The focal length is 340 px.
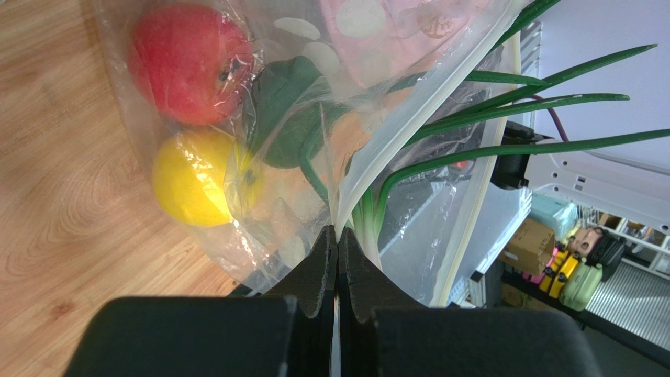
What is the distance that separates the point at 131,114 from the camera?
0.249 meters

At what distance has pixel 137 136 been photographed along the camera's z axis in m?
0.256

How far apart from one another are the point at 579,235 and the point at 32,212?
14.805 feet

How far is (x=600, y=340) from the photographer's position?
11.323ft

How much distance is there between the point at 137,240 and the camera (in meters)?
0.290

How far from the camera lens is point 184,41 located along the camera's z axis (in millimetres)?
215

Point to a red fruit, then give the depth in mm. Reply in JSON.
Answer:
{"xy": [189, 63], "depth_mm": 220}

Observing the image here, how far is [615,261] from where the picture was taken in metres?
3.622

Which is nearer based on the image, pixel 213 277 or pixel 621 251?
pixel 213 277

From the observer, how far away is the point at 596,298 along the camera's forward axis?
12.017 ft

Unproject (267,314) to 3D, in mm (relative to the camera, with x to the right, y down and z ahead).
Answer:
(-7, 12, 33)

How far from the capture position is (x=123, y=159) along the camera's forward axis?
0.262m

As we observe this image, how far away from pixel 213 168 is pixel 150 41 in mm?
91

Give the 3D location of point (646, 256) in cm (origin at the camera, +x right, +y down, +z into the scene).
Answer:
(328.6, 69.6, 360.5)

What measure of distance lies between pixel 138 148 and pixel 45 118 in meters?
0.057

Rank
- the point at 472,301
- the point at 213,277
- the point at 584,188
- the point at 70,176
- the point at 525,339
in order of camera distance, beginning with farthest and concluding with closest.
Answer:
the point at 472,301
the point at 584,188
the point at 213,277
the point at 70,176
the point at 525,339

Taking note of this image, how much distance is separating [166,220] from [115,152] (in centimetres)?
7.3

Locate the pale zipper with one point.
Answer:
[417, 118]

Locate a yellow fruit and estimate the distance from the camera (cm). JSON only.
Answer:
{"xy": [192, 177], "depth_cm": 24.5}

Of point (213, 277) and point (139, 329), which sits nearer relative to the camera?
point (139, 329)
